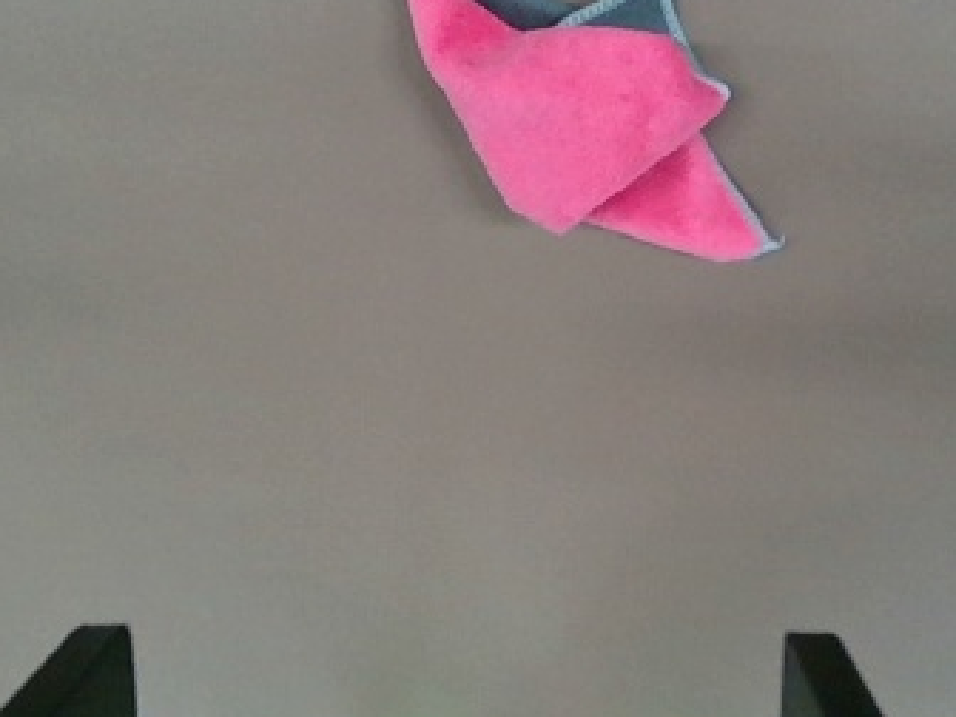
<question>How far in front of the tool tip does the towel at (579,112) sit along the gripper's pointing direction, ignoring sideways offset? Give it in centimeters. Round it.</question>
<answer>37 centimeters or so.</answer>
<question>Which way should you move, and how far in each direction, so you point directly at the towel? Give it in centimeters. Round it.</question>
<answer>Move the gripper 3 centimeters right and 9 centimeters up.</answer>
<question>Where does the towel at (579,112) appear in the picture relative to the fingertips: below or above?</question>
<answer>In the picture, the towel at (579,112) is above the fingertips.</answer>
